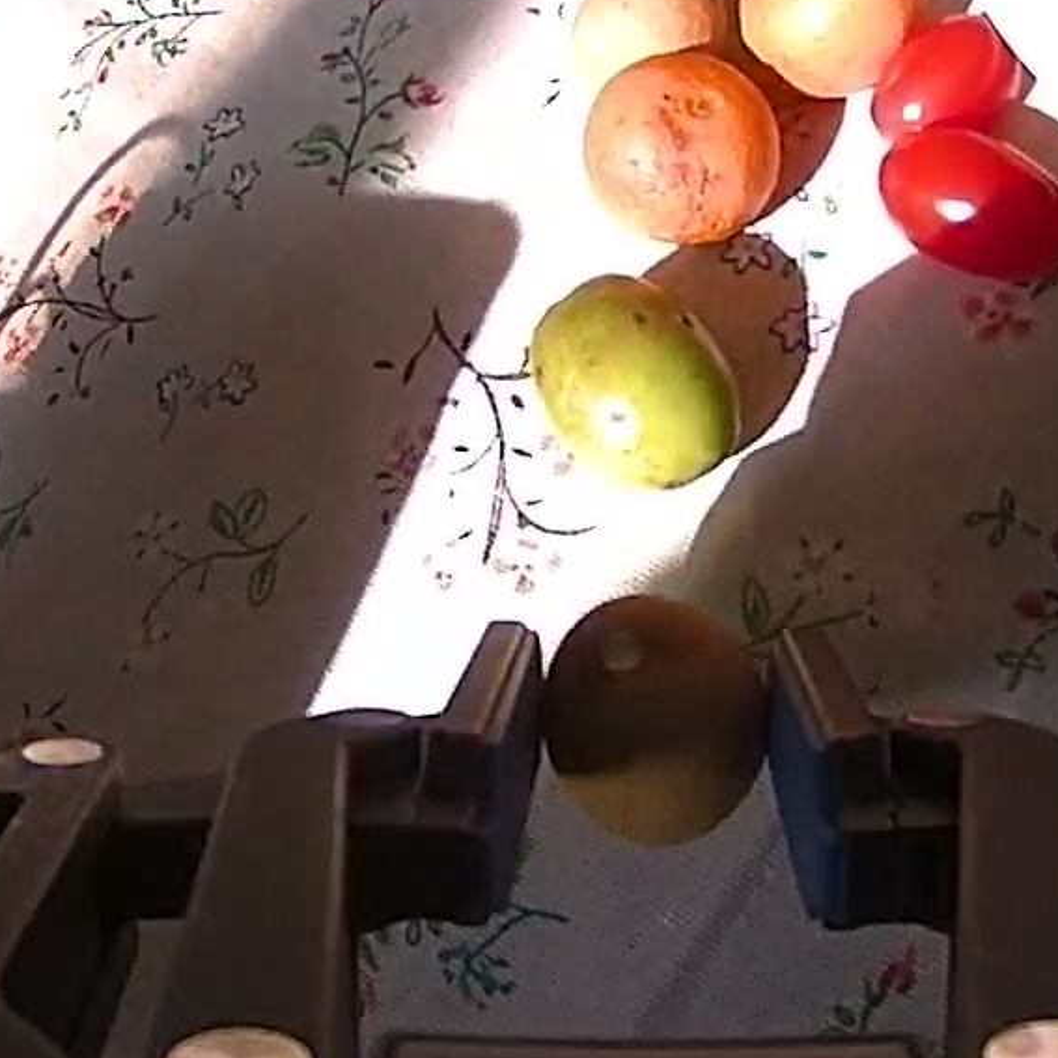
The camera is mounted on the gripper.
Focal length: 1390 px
the green fruit at pixel 627,368 depth value - 8 inches
the green fruit at pixel 627,368_width - 1 inch
the green fruit at pixel 627,368 ↔ the small yellow-brown fruit at pixel 648,696 distance - 3 inches
